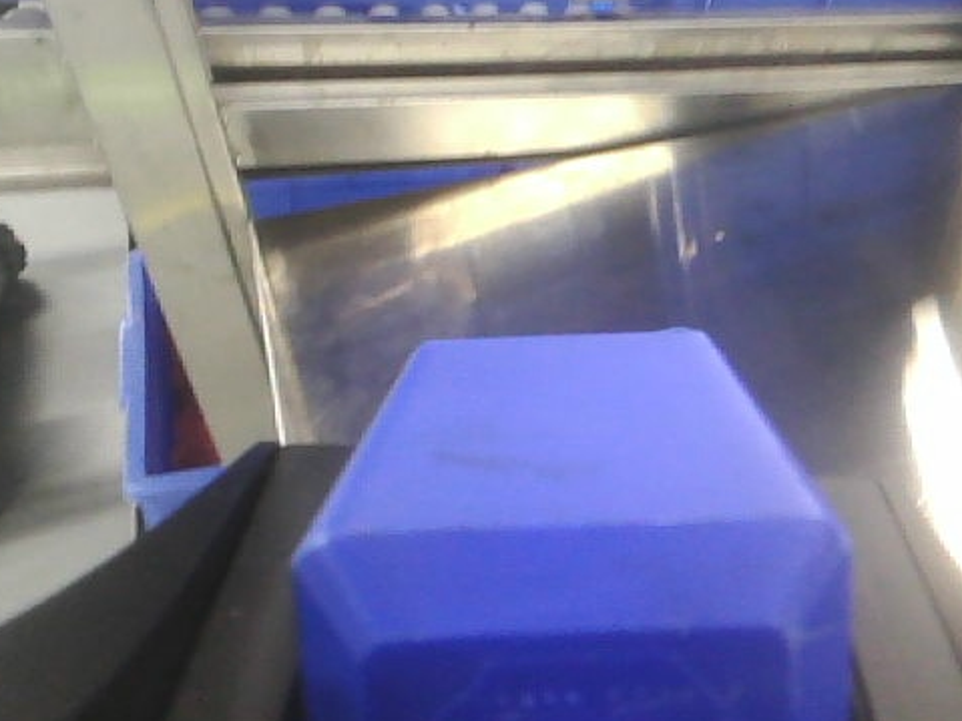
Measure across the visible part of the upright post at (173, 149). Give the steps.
True size ≈ 6.1 cm
Endpoints: (112, 172), (223, 132)
Size in pixels = √((223 − 112)² + (172 − 132)²) = 118 px
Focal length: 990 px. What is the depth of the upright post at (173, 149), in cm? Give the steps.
Depth = focal length × true size ÷ size in pixels = 990 × 6.1 ÷ 118 = 51.2 cm
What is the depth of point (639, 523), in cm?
7.6
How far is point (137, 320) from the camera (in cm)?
92.7
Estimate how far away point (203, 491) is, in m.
0.102
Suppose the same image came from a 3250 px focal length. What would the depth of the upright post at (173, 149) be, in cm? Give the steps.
Depth = focal length × true size ÷ size in pixels = 3250 × 6.1 ÷ 118 = 168.0 cm
